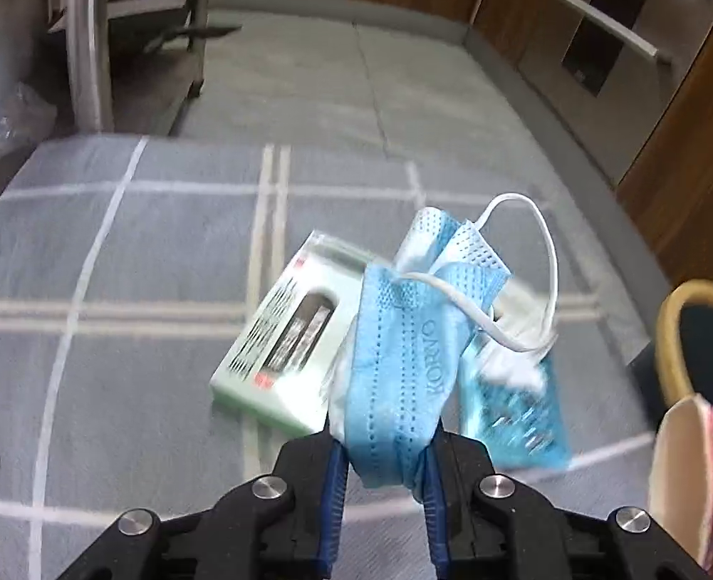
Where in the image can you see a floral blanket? I don't see the floral blanket anywhere in the frame.
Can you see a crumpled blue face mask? Yep
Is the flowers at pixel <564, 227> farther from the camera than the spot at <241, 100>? I don't see any flowers in this image.
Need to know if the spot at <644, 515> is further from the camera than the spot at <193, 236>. Nope
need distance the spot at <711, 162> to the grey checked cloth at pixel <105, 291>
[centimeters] 79.6 centimeters
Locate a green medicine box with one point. <283, 348>
